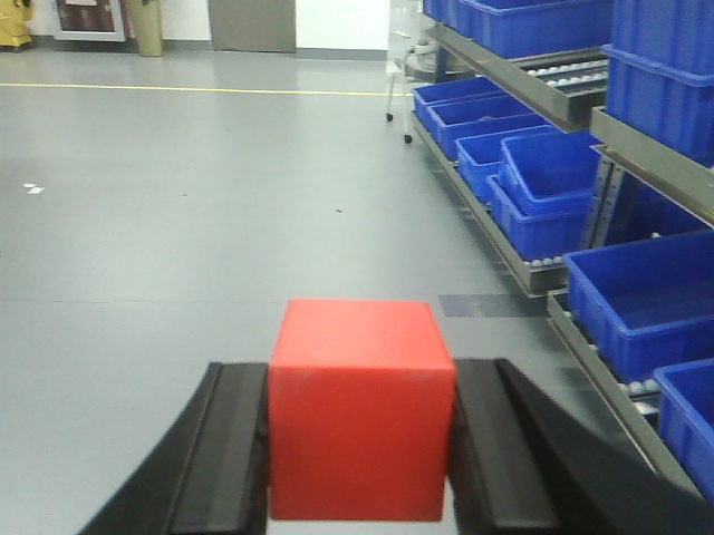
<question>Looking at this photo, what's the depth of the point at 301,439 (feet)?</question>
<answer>roughly 0.3 feet</answer>
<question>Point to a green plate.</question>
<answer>not in frame</answer>
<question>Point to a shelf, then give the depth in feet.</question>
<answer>658,167, 3.6 feet</answer>
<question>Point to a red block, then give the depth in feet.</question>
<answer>360,407, 0.3 feet</answer>
